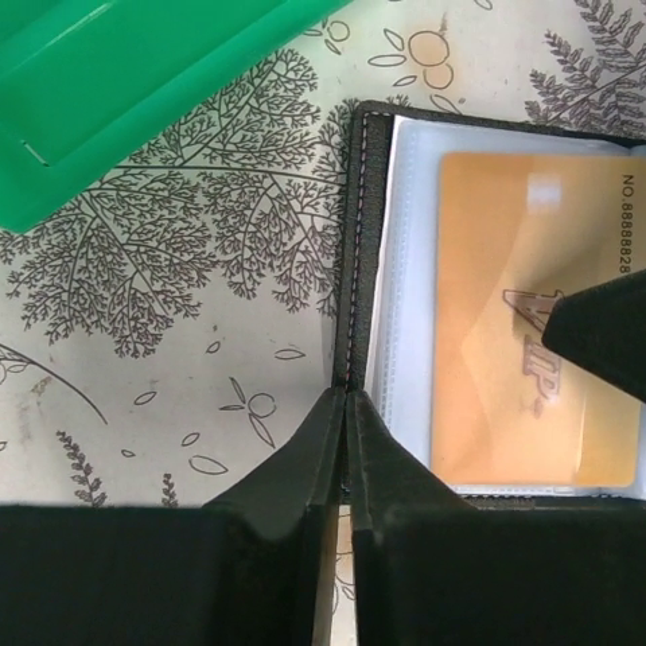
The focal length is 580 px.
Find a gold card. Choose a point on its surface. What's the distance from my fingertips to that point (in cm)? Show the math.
Where the fingertips would meet: at (347, 402), depth ≈ 14.9 cm
Gold card: at (544, 216), depth ≈ 14.7 cm
Forward = object depth − fingertip depth = 14.7 − 14.9 = -0.2 cm
Right of the fingertips ≈ 5.0 cm
Down from the fingertips ≈ -4.7 cm
Straight-line distance = √(forward² + right² + down²) = √((-0.2)² + 5.0² + (-4.7)²) = 6.9 cm
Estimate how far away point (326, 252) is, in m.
0.153
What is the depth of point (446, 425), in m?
0.148
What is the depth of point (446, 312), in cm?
14.7
